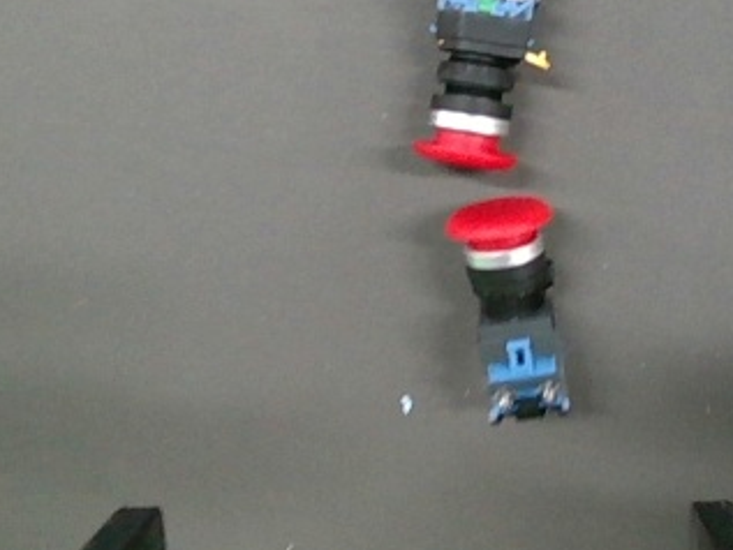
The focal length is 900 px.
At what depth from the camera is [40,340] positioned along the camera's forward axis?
385 mm

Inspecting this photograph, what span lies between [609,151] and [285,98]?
0.411 feet

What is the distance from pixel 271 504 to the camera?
0.388 metres

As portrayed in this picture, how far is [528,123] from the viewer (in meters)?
0.334

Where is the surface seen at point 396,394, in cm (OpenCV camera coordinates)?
(1.3, 4.8, 36.8)

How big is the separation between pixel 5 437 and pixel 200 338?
0.095 meters

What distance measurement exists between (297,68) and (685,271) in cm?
16.9

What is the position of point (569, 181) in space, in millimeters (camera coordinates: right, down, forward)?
(78, -36, 337)

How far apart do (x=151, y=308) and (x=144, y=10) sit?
11.7 cm

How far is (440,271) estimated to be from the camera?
35.3 cm

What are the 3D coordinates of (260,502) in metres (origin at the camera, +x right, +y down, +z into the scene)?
(-0.043, 0.095, 0.388)

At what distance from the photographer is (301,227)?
0.357 metres

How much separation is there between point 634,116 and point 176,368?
0.208m

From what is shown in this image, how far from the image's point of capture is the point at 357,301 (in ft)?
1.185

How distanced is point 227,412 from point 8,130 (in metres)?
0.140

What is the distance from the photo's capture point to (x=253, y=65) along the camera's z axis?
1.131 ft

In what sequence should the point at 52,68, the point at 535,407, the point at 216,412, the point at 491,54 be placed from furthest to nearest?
the point at 216,412, the point at 52,68, the point at 535,407, the point at 491,54

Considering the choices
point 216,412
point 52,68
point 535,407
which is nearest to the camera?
point 535,407

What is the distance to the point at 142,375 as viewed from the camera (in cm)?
38.2

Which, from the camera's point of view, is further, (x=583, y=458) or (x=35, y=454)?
(x=35, y=454)

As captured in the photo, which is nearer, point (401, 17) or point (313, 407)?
point (401, 17)

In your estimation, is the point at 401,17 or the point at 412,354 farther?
the point at 412,354

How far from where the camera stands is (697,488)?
1.176ft
